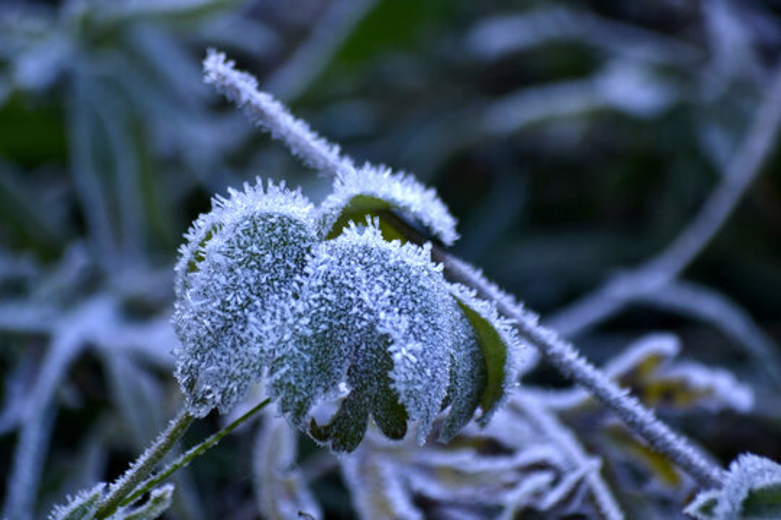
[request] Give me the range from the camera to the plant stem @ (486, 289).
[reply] Depth: 11.7 centimetres.
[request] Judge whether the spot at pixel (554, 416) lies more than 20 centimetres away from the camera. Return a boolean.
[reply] false
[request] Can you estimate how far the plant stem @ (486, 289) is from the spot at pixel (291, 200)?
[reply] Estimated: 2.1 centimetres.
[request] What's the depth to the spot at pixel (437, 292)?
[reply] Its depth is about 10.6 centimetres.
